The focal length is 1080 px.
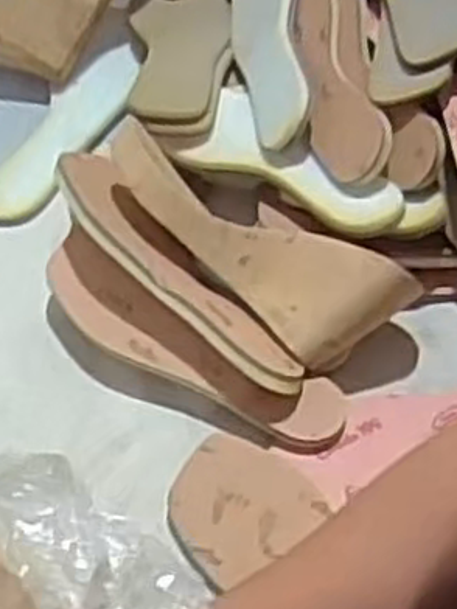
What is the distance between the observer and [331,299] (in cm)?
67.8

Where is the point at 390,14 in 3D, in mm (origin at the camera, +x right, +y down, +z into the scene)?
(116, -205, 780)

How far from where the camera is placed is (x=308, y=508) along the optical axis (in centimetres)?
64.8

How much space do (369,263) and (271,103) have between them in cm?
17.0

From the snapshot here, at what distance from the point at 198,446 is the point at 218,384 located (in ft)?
0.156

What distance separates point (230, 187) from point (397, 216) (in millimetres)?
162

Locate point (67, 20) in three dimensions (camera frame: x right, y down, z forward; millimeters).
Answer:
(-128, -226, 895)

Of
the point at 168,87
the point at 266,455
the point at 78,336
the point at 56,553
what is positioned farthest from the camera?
the point at 168,87

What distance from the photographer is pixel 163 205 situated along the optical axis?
70.5 cm

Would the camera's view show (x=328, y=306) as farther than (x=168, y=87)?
No

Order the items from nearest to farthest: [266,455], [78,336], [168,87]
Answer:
1. [266,455]
2. [78,336]
3. [168,87]

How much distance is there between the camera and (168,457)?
715 mm

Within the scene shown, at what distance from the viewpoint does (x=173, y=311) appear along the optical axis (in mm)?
700

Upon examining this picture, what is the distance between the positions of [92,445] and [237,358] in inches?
4.85

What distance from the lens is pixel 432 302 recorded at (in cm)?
74.4

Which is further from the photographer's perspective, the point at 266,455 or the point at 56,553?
the point at 266,455

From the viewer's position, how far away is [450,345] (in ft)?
2.380

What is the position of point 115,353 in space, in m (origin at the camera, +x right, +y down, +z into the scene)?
(-0.076, 0.034, 0.742)

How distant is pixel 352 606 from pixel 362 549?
0.084 ft

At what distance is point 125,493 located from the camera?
0.705 m

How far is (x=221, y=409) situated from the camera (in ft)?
2.308

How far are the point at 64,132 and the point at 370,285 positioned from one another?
1.129 ft
